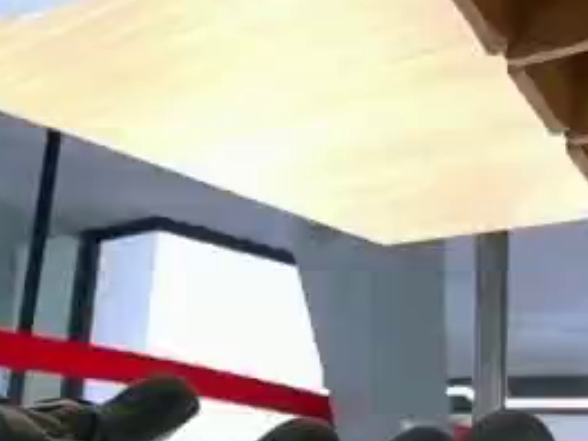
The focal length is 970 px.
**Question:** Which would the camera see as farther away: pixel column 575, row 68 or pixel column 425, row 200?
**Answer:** Pixel column 425, row 200.

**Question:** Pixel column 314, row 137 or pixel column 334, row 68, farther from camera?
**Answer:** Pixel column 314, row 137.

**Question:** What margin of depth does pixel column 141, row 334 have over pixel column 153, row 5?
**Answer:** 136.1 inches.

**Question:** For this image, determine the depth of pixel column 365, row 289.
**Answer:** 60.9 inches.

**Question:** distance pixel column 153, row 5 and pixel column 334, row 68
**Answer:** 3.7 inches.

